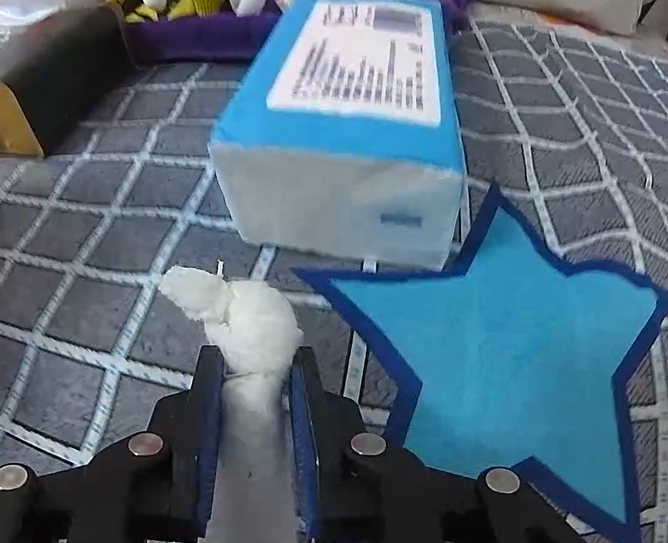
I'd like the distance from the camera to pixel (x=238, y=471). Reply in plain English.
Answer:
Seen from the camera, pixel (x=238, y=471) lies at a depth of 0.10 m.
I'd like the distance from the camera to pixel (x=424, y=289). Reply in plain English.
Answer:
Seen from the camera, pixel (x=424, y=289) lies at a depth of 0.17 m.
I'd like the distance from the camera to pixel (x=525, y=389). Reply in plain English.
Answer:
Seen from the camera, pixel (x=525, y=389) lies at a depth of 0.14 m.
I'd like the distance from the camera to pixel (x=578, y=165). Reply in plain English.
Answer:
Seen from the camera, pixel (x=578, y=165) lies at a depth of 0.21 m.
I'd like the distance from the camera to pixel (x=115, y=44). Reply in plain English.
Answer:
Seen from the camera, pixel (x=115, y=44) lies at a depth of 0.26 m.
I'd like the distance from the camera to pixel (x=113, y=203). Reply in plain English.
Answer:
Seen from the camera, pixel (x=113, y=203) lies at a depth of 0.20 m.
